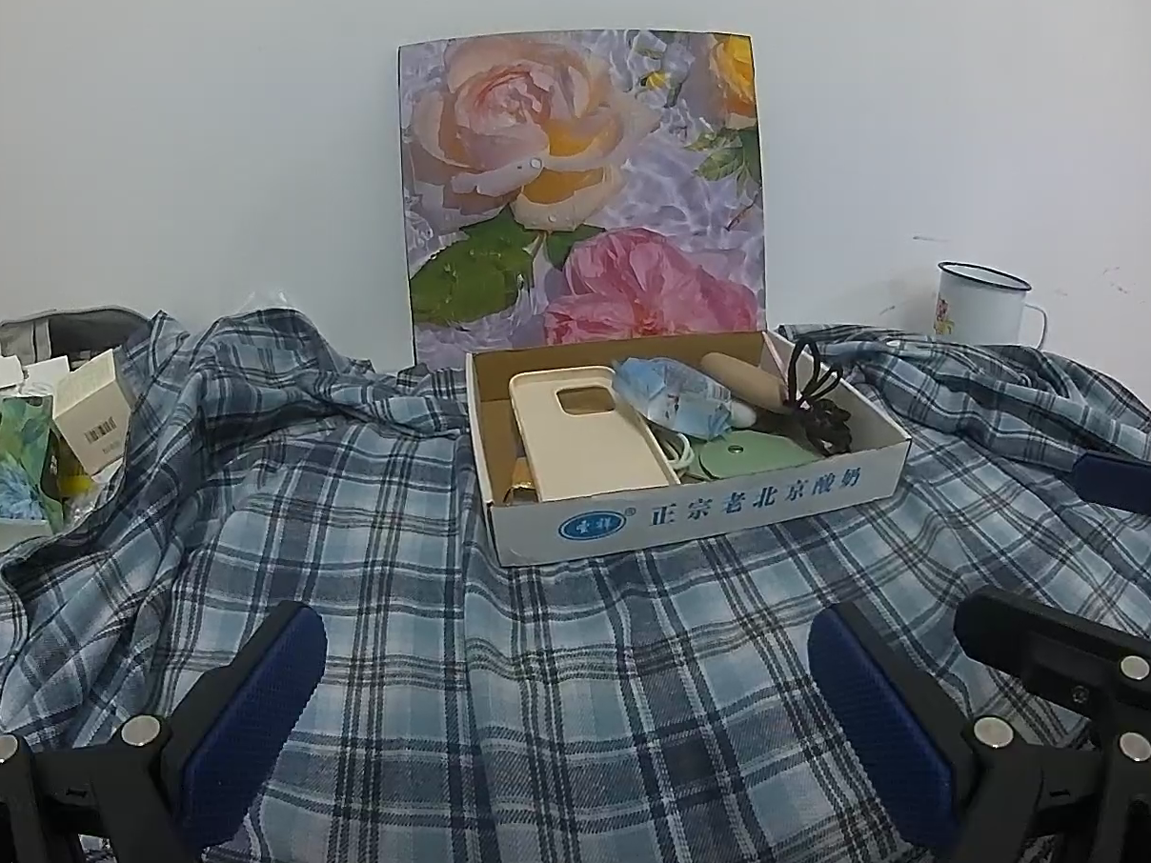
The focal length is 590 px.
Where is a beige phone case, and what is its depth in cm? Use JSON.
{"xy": [577, 452], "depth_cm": 32.4}
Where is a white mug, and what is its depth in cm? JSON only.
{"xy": [979, 307], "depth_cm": 44.8}
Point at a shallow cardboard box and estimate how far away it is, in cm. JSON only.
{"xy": [567, 531], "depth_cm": 26.7}
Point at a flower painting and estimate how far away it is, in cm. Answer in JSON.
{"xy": [582, 173], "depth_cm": 42.9}
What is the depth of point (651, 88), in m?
0.41
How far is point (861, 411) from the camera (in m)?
0.34
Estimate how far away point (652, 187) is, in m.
0.43
